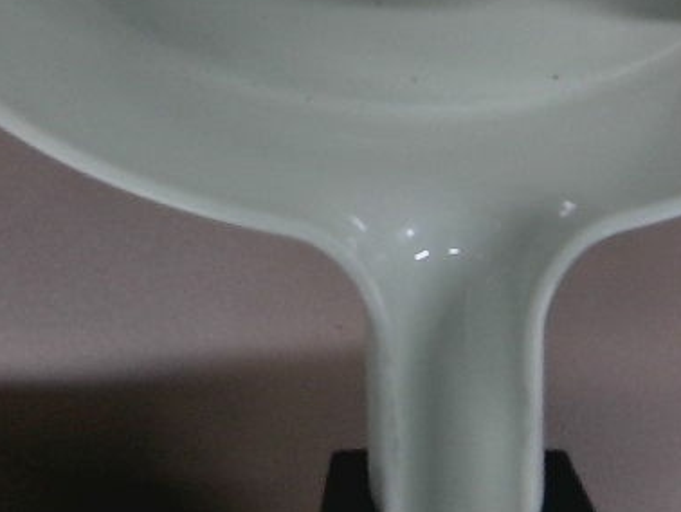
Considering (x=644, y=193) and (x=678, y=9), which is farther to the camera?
(x=678, y=9)

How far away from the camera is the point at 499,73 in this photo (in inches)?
7.17

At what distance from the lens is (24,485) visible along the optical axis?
0.23 metres

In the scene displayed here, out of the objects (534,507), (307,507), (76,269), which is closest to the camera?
(534,507)

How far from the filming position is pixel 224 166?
0.16 metres

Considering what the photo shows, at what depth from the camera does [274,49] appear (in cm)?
18.3

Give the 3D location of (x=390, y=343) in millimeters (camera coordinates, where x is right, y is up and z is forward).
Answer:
(9, -15, 148)

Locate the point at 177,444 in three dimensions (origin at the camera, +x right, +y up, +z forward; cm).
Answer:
(-4.2, -4.9, 22.6)

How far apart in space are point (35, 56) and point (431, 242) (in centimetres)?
7.9

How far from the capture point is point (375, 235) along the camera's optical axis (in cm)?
15.2

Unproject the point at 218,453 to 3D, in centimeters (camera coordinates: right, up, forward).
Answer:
(-3.2, -5.2, 22.7)

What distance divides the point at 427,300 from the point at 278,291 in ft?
0.23

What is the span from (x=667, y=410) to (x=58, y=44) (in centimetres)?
17.7

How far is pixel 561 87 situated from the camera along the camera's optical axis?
181mm

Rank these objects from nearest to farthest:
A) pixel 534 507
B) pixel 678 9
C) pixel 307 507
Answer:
pixel 534 507 → pixel 678 9 → pixel 307 507

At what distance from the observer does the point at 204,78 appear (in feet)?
0.59

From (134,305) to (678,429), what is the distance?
0.15 metres

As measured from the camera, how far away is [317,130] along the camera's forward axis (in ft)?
0.58

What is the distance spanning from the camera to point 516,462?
141 mm

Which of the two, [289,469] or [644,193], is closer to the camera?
[644,193]

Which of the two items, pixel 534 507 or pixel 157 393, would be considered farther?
pixel 157 393

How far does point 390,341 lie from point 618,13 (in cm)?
9.3

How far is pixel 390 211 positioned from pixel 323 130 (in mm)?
31
